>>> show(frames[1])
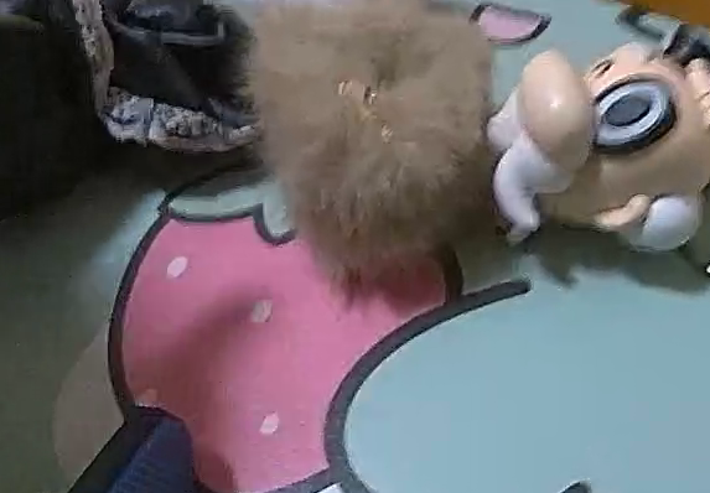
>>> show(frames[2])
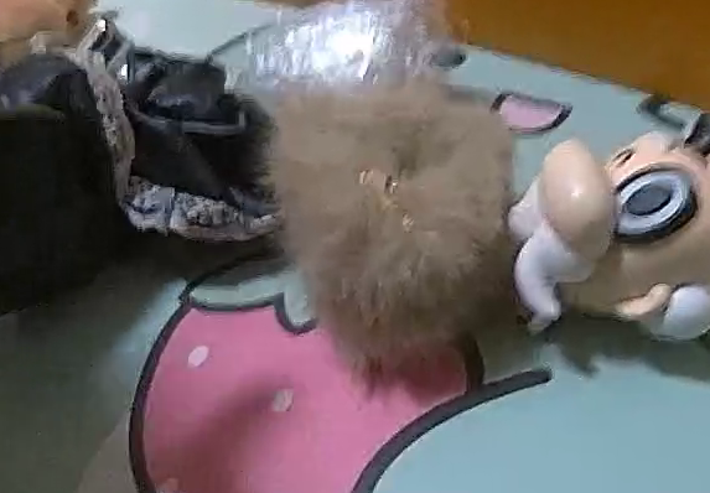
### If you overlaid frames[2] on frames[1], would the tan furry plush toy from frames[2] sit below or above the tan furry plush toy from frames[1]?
Below.

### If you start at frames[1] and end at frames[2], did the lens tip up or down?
Up.

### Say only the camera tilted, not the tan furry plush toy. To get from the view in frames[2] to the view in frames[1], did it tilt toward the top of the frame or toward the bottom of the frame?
Toward the bottom of the frame.

